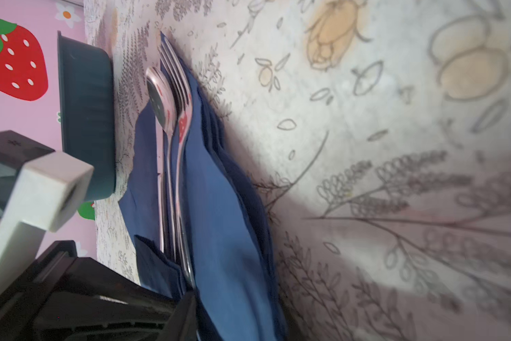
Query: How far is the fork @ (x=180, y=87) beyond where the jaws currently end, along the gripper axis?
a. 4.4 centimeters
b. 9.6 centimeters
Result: b
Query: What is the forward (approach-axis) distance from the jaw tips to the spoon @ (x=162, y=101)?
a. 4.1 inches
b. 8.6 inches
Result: a
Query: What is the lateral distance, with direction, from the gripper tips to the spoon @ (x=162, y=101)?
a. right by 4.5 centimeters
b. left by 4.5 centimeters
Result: b
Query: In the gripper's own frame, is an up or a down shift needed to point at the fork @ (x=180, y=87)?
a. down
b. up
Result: b
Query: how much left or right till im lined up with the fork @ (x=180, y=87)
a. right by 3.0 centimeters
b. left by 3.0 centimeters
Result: b
